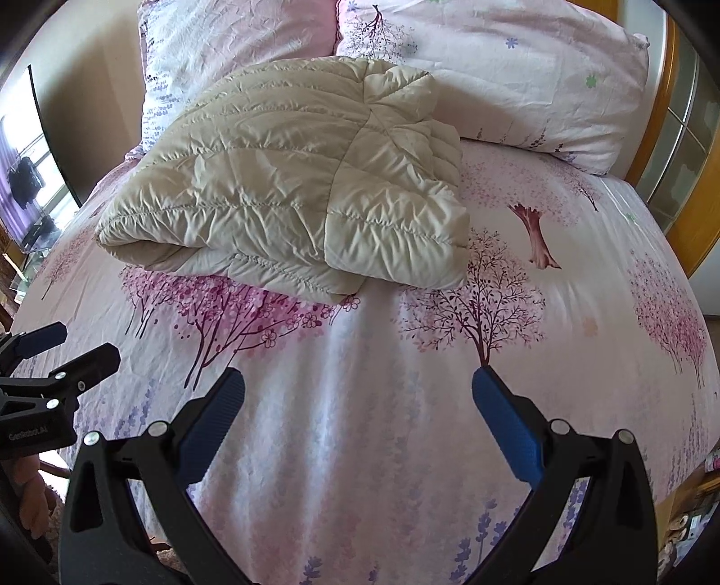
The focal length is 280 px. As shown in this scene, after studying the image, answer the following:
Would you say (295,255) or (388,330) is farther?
(388,330)

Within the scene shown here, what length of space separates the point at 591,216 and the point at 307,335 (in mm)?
393

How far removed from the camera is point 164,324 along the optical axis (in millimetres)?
183

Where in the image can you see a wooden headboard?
[600, 6]

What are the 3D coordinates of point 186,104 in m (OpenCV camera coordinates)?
(-0.303, -0.330, 0.326)

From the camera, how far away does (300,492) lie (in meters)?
0.121

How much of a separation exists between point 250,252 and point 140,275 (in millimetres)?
172

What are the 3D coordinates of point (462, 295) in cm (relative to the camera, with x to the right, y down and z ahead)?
(7.6, 0.2, 19.5)

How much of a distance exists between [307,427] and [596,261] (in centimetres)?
32.3

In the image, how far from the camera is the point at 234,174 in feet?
0.445

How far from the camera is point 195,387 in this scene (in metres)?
0.156

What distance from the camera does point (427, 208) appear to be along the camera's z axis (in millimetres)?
151

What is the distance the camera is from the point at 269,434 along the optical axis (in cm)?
14.1

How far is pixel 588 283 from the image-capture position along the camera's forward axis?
202 millimetres

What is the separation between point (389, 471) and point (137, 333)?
0.220 metres

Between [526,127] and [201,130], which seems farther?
[526,127]

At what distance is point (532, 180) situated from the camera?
0.305m
